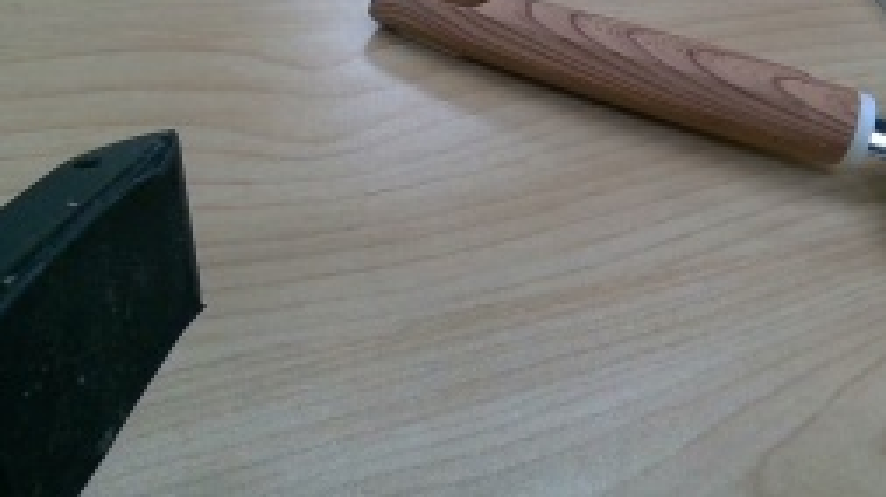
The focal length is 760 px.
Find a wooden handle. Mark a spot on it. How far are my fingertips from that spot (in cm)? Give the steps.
Where the fingertips would meet: at (555, 197), depth ≈ 11.4 cm
Wooden handle: at (740, 99), depth ≈ 17.1 cm
Ahead = object depth - fingertip depth = 17.1 - 11.4 = 5.7 cm
Right of the fingertips ≈ 4.7 cm
Down from the fingertips ≈ -1.8 cm
Distance = √(ahead² + right² + down²) = √(5.7² + 4.7² + (-1.8)²) = 7.6 cm
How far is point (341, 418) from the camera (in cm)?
12.2
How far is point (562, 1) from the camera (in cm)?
21.8
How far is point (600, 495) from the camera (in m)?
0.120
